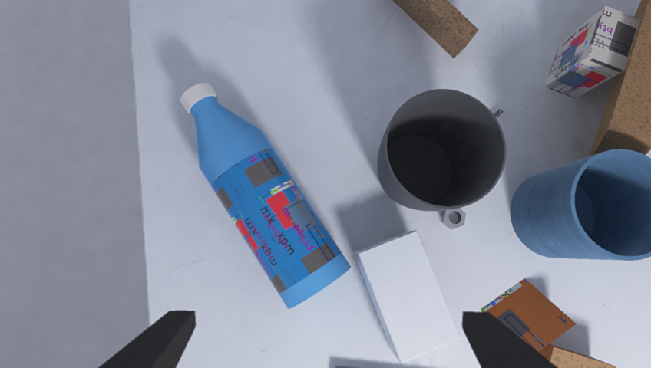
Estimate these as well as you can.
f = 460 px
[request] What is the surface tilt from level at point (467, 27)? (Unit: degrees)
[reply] about 0 degrees
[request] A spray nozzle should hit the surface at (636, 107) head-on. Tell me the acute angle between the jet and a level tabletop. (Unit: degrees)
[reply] about 67 degrees
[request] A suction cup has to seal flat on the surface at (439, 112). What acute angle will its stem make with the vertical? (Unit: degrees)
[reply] about 85 degrees
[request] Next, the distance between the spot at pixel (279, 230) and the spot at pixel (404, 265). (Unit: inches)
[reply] about 4.4 inches
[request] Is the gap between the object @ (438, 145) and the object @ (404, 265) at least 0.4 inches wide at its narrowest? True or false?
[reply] true
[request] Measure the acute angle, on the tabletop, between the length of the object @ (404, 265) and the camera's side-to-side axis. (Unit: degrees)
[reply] about 69 degrees
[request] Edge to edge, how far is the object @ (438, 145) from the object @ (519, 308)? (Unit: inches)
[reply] about 4.1 inches
